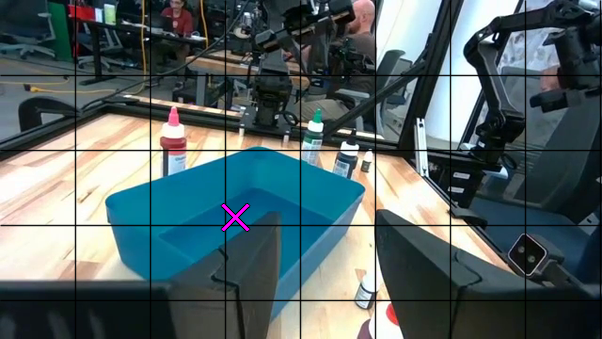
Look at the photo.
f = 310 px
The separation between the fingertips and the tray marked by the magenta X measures 32.3 centimeters.
